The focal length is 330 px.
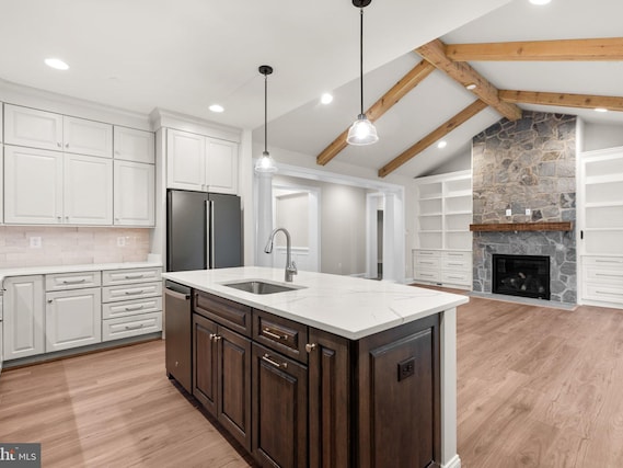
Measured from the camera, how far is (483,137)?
22.0 ft

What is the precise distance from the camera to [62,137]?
3.44m

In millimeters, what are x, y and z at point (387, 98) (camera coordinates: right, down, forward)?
(1118, -2005, 4854)

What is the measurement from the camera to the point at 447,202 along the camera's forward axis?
24.9ft

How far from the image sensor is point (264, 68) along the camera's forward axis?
2903 mm

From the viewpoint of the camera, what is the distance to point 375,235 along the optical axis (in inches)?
355

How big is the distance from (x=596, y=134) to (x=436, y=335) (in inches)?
244

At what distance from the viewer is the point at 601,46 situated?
3.18 m

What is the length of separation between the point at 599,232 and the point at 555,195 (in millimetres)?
933

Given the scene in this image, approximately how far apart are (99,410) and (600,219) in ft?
23.9

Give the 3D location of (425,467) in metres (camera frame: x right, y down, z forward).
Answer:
(0.53, 1.08, 1.52)

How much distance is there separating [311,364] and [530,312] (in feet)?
16.7

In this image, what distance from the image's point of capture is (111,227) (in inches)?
153

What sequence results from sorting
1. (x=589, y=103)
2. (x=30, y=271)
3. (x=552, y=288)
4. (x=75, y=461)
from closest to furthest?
(x=75, y=461) → (x=30, y=271) → (x=589, y=103) → (x=552, y=288)

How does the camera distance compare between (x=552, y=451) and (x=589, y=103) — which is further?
(x=589, y=103)

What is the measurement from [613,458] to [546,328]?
9.15 feet

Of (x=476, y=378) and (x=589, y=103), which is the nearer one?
(x=476, y=378)

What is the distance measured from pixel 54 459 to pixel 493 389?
293cm

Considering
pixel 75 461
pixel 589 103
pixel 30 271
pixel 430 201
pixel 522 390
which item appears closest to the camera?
pixel 75 461

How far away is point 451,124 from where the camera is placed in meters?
6.15

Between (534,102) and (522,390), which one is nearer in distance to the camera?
(522,390)

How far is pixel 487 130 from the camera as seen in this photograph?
6.64m

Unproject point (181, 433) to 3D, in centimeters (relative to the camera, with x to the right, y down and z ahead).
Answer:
(-80, 123, 205)
